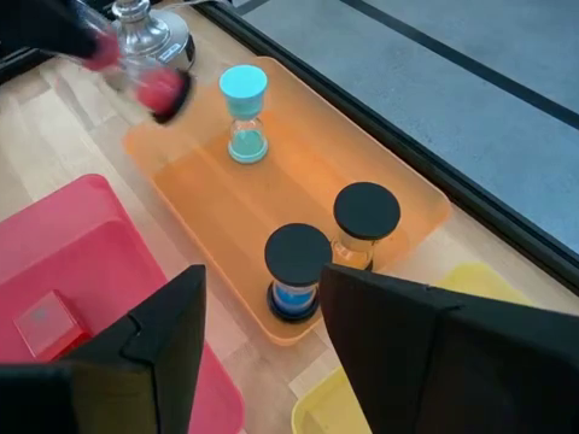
If you stood in front of the camera looking at it, would the red tray @ column 68, row 247 be on your right?
Answer: Yes
Which side, right or left, should the arm veer to deliberately nudge the red tray @ column 68, row 247?
Answer: Left
